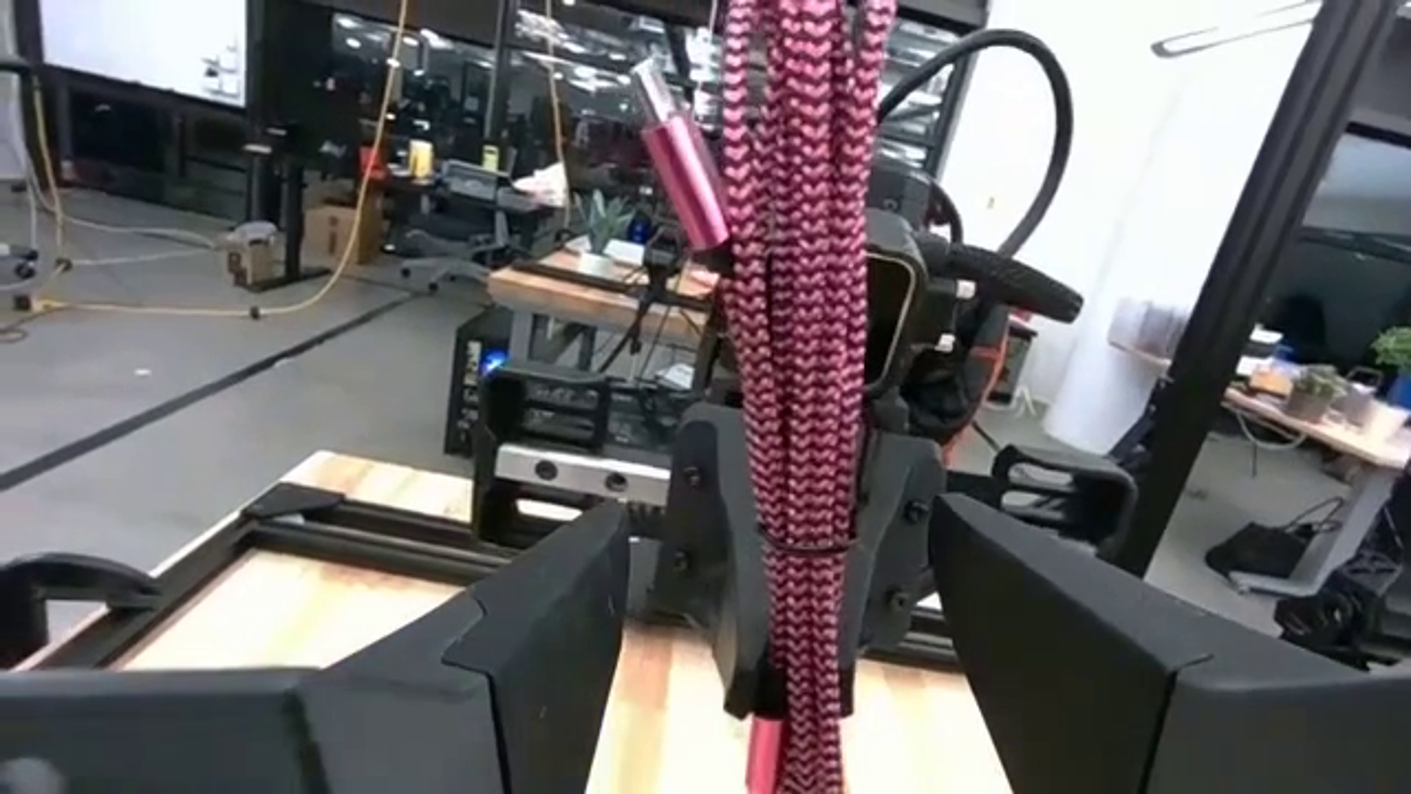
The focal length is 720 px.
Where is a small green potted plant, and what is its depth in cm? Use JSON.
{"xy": [1315, 393], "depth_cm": 293.0}
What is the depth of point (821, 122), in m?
0.10
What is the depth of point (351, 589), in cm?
56.7
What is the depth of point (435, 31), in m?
3.92
